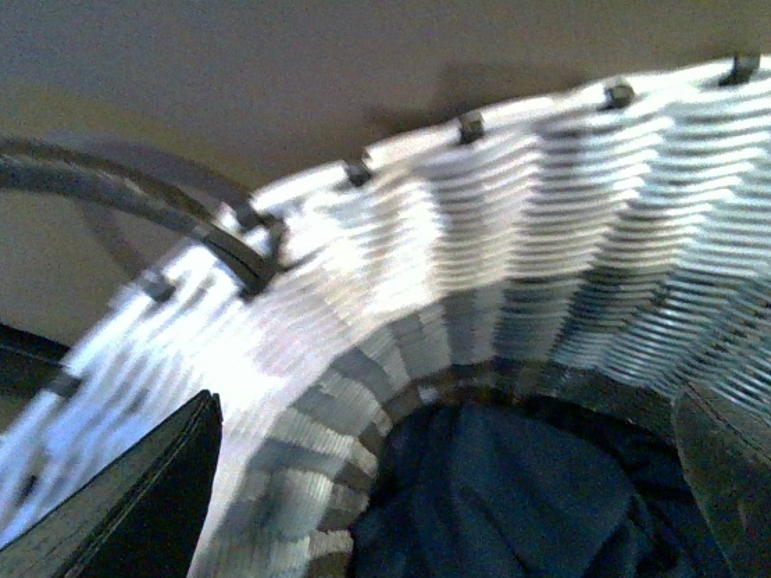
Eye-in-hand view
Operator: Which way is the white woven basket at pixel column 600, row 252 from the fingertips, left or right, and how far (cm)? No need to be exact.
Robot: Right by 9 cm
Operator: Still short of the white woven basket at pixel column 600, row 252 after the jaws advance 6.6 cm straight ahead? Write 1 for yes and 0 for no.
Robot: 1
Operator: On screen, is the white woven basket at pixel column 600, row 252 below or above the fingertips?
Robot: Above
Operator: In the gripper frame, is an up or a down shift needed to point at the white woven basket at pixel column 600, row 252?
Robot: Down
